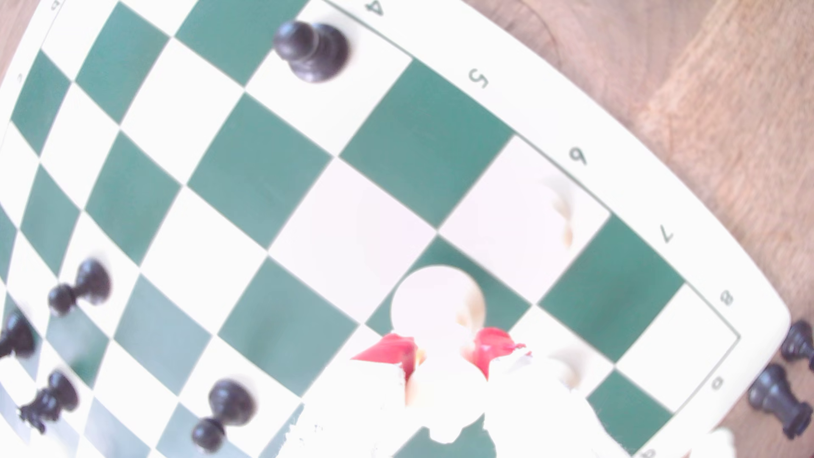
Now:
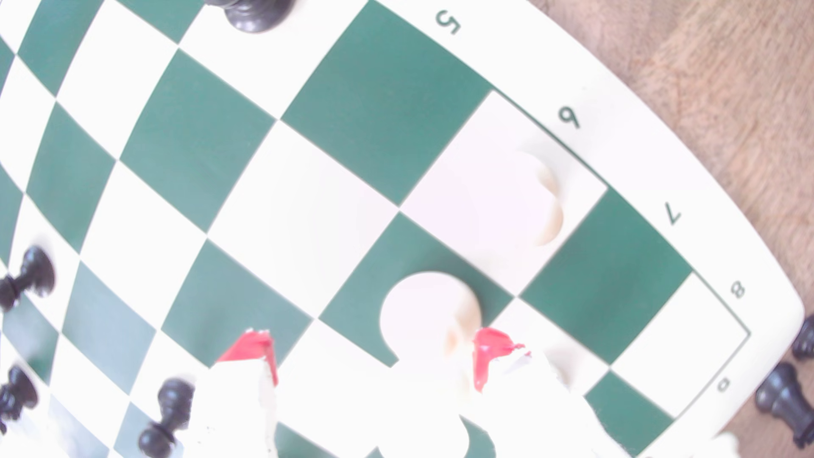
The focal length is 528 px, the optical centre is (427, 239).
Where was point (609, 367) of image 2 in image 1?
[614, 365]
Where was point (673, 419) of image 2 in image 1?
[672, 414]
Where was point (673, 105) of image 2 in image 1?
[666, 143]
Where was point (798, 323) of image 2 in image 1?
[785, 327]
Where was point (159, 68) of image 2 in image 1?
[225, 107]
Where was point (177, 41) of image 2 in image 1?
[243, 85]
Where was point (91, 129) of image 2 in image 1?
[156, 156]
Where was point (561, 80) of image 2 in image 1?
[572, 124]
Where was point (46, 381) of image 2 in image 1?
[90, 384]
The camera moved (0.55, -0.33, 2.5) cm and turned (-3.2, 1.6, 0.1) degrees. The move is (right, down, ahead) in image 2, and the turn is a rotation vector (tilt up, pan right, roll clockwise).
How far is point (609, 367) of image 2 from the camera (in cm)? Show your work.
Same point in image 1: (614, 365)
Lens distortion: too large to triangulate
Depth ≈ 13.6 cm
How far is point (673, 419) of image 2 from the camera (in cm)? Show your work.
Same point in image 1: (672, 414)
Lens distortion: too large to triangulate
Depth ≈ 14.2 cm
